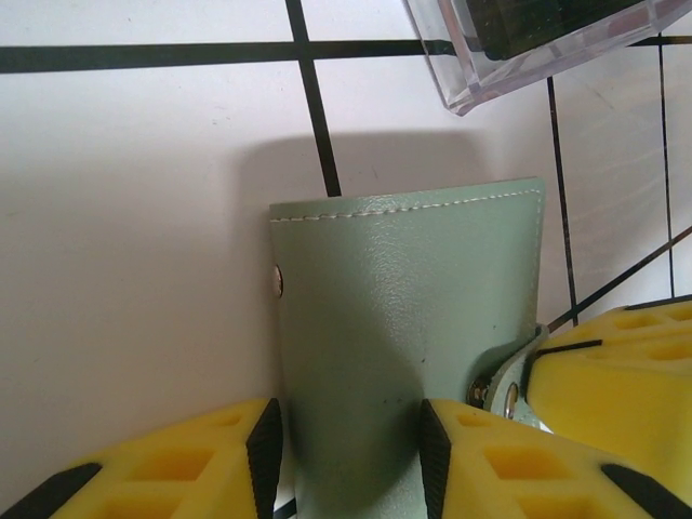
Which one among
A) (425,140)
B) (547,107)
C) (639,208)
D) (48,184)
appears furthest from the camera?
(639,208)

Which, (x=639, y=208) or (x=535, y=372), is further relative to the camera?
(x=639, y=208)

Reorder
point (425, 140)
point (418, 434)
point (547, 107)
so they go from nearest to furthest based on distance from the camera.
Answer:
point (418, 434)
point (425, 140)
point (547, 107)

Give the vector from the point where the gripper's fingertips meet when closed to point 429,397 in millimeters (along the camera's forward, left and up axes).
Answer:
(2, -18, 4)

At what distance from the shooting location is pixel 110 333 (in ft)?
0.249

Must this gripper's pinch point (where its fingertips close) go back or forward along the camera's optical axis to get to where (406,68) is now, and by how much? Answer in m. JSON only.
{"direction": "forward", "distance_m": 0.018}

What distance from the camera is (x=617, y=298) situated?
0.190 metres

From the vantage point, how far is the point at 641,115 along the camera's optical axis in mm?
194

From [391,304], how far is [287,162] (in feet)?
0.125

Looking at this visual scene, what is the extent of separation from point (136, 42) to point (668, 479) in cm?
13.0

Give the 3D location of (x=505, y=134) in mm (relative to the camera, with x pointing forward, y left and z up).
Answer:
(137, -52, 41)

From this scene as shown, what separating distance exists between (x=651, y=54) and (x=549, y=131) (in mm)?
96

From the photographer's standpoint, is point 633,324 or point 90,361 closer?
point 90,361

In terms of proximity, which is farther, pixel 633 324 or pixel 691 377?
pixel 633 324

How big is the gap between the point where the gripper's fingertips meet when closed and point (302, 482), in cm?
1.8

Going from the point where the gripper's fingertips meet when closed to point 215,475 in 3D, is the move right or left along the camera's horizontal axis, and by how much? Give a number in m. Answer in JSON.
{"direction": "left", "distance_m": 0.020}

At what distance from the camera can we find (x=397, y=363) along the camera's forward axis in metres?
0.089

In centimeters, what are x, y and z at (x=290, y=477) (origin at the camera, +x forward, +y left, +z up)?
(9.9, 1.2, -5.0)

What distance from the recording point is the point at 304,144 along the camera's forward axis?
0.096m

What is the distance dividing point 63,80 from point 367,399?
79mm

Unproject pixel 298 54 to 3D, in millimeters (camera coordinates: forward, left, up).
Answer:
(94, 10, 46)

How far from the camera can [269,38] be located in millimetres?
90

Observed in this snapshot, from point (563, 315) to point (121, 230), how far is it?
155 millimetres

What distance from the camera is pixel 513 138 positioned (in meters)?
0.140

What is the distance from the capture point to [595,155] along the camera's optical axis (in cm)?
17.2

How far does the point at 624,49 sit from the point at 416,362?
17.7 centimetres

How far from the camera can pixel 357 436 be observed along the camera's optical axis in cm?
8.8
